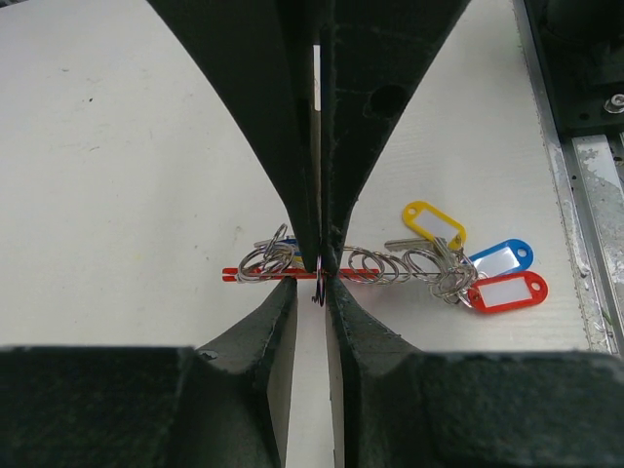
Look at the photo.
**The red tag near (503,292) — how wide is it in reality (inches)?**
0.8 inches

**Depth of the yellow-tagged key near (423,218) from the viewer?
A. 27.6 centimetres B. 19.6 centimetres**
A

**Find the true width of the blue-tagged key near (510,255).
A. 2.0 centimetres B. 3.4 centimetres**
A

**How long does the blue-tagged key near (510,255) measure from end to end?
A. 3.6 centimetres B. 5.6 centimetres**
A

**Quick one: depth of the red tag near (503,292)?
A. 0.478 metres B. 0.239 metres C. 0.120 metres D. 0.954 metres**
B

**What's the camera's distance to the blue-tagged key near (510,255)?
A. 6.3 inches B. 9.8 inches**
B

